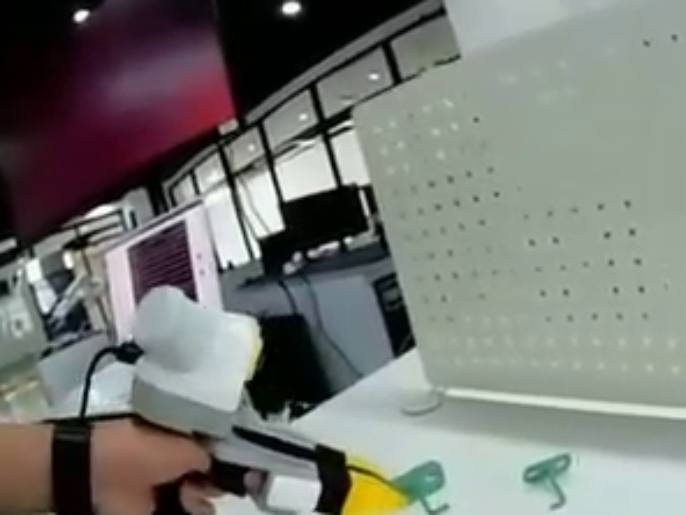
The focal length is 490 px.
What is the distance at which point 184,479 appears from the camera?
26.2 cm

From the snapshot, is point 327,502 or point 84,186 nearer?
point 327,502

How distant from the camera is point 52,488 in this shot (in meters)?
0.22

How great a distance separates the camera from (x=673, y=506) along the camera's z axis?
0.26 metres

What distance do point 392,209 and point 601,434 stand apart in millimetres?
339

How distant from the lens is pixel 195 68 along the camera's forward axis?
68.2cm

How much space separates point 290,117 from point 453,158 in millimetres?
5056

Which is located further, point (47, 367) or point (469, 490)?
point (47, 367)

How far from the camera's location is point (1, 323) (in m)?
4.87

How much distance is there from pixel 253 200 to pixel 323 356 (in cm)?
371.5

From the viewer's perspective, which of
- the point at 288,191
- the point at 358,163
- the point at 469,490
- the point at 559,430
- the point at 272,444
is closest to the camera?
the point at 272,444

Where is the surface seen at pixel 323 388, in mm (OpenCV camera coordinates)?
(-119, 747, 2742)

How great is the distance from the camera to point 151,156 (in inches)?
28.88

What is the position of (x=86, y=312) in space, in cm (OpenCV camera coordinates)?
(-257.7, 44.3, 442.6)

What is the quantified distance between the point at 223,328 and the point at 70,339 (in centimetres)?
482.1

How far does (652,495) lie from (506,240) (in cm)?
27.7

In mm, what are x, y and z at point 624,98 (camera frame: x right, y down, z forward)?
(223, -141, 341)

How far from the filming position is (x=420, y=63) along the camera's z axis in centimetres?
390.3

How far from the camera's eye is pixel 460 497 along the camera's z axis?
372 millimetres

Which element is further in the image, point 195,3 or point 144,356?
point 195,3

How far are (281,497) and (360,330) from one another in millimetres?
2292

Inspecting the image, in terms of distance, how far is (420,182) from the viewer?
1.745 ft

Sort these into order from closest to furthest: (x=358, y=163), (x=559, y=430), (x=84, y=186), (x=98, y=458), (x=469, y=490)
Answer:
1. (x=98, y=458)
2. (x=469, y=490)
3. (x=559, y=430)
4. (x=84, y=186)
5. (x=358, y=163)
